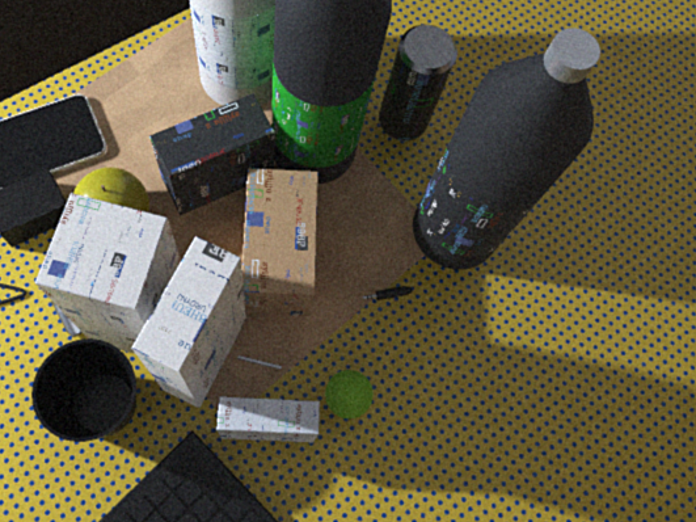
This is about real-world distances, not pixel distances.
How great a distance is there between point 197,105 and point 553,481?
19.85 inches

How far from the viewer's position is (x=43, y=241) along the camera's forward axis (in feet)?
2.354

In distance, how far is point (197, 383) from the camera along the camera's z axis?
608mm

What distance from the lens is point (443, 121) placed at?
0.807 metres

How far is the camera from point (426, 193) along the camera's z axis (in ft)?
2.300

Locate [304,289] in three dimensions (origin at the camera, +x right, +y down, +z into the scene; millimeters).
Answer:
(-38, 24, 653)

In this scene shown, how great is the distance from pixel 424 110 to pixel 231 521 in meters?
0.414

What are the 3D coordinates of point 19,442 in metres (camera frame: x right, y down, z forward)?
(-0.289, 0.160, 0.658)

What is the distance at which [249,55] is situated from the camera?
2.281ft

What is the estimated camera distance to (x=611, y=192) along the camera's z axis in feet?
2.628

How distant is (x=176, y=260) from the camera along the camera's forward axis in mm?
613

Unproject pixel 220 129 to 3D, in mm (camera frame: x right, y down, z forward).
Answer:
(-114, -118, 673)

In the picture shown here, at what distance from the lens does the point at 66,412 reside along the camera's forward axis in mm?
647

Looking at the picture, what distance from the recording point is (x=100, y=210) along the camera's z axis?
0.536m

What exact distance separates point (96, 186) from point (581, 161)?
0.493 meters
